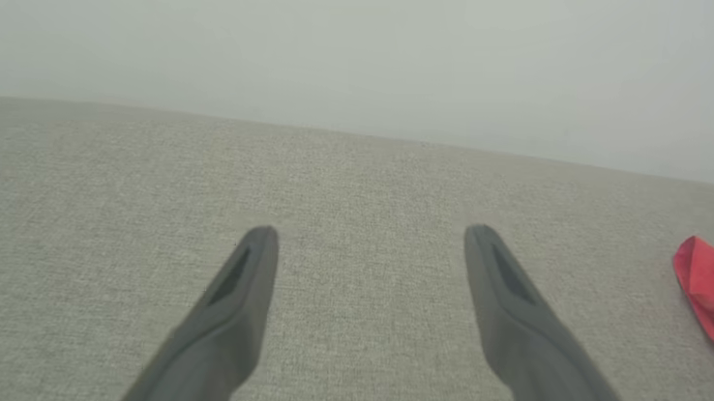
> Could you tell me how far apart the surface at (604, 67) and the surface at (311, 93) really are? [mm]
361 mm
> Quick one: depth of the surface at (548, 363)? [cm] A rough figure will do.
7 cm
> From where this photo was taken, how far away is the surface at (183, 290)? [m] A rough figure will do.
0.24 m
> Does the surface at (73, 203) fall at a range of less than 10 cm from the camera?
No
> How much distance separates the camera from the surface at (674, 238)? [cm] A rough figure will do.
34 cm
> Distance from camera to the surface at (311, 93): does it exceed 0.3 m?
Yes
